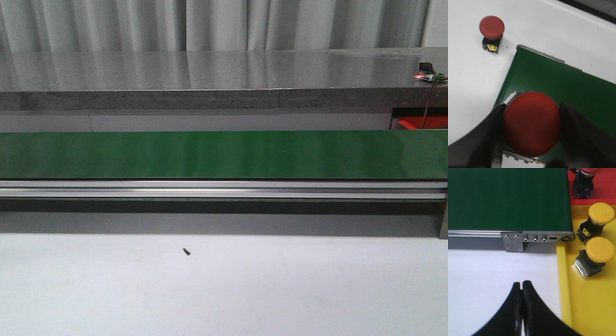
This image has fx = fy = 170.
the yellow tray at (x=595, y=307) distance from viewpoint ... 284 millimeters
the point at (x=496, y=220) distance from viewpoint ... 272 millimeters
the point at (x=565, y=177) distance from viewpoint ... 314 millimeters
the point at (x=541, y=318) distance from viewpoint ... 72 millimeters
